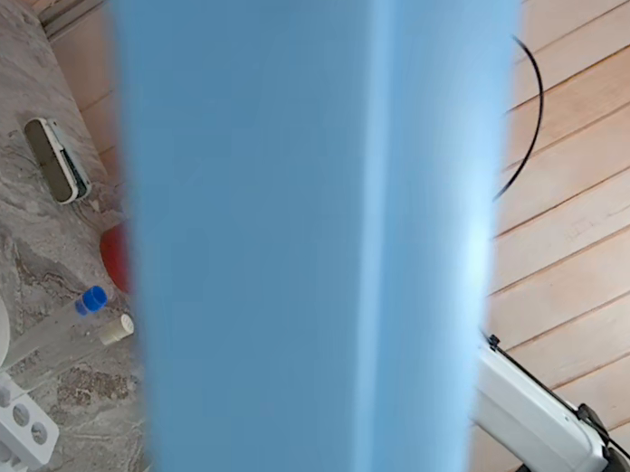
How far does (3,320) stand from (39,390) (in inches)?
11.30

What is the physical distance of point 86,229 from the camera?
2.543 ft

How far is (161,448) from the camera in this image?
0.065m

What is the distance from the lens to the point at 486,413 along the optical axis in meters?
0.513

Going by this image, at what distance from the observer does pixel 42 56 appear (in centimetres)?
84.2

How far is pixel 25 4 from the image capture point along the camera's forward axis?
861 mm

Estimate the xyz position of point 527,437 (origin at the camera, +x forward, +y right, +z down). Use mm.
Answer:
(510, 169, 147)

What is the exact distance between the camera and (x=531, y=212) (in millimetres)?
871

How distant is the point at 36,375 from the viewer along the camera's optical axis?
0.594 m

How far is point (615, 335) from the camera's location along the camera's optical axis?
0.871 meters

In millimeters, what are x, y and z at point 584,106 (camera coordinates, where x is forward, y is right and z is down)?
(840, 373, -171)

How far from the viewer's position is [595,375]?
88.2 cm

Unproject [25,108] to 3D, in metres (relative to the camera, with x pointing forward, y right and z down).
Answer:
(0.758, -0.371, -0.155)
